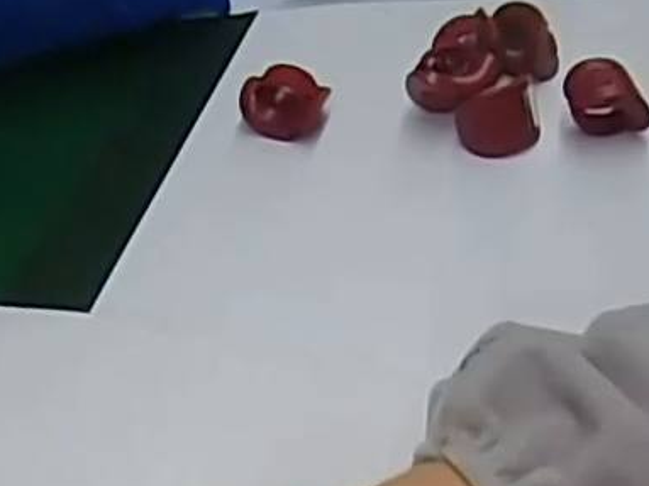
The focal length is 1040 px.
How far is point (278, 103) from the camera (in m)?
0.490
